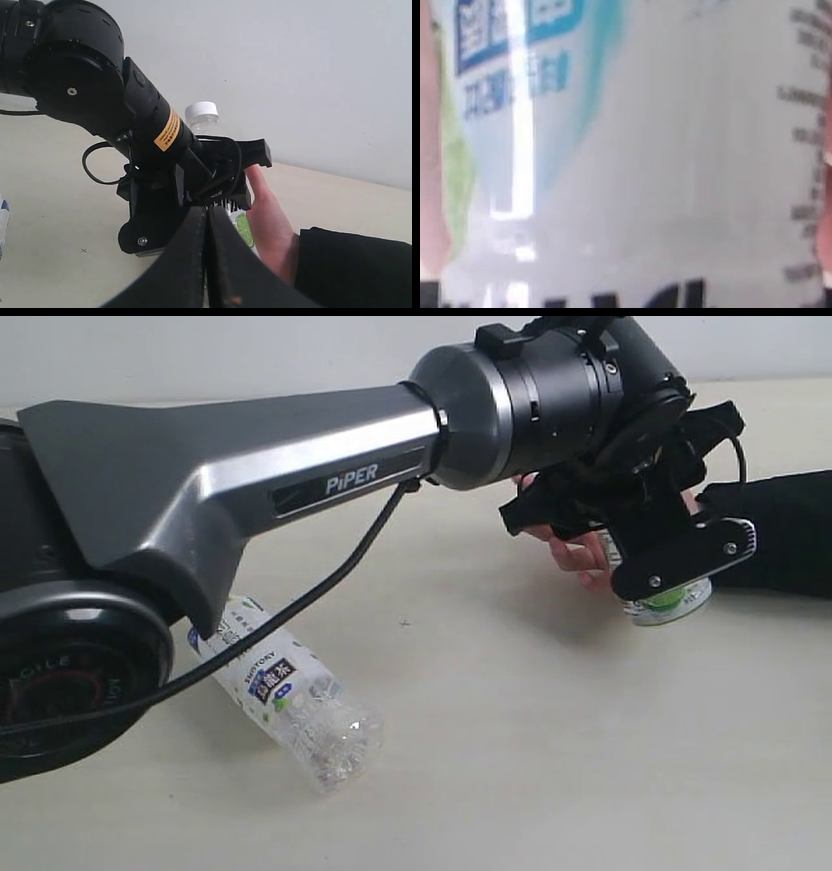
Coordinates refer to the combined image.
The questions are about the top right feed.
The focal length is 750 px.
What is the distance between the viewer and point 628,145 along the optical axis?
0.084m

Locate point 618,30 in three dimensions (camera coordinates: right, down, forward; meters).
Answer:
(-0.001, -0.014, 0.084)

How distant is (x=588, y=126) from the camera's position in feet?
0.278

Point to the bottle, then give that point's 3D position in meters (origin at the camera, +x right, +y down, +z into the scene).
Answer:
[637,113], at (0.001, -0.005, 0.084)

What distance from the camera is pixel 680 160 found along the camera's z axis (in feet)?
0.276

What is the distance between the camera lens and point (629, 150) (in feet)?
0.275

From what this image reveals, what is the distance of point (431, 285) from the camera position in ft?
0.370

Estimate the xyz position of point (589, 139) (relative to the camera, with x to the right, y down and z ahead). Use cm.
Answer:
(-0.4, -0.2, 8.5)

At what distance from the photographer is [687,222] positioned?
84mm

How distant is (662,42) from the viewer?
8.4 cm

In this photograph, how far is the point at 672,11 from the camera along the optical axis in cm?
8.4

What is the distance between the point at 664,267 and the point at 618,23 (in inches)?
1.09
